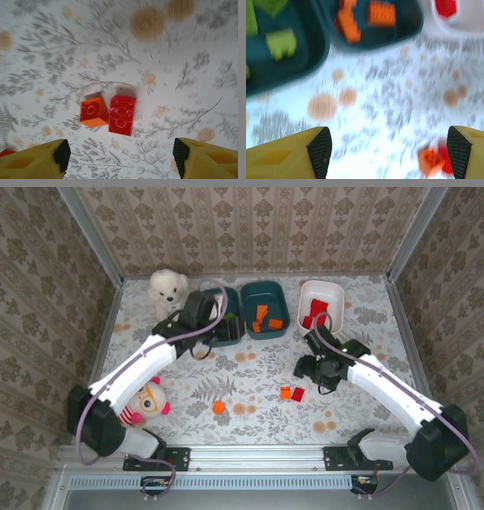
the white tub @ 461,26 left/right from fingers: 18.0cm to the right
tool tip to the white tub @ 461,26 along axis: 38.2cm
